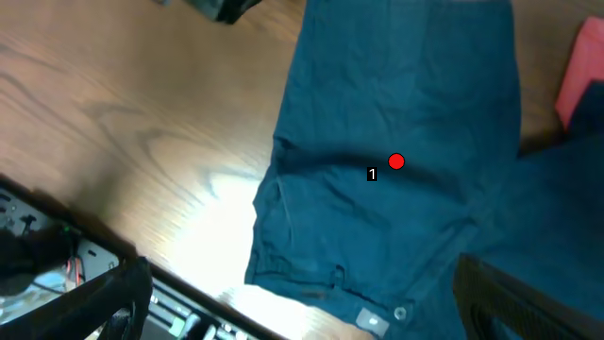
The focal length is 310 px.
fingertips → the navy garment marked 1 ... 330 mm
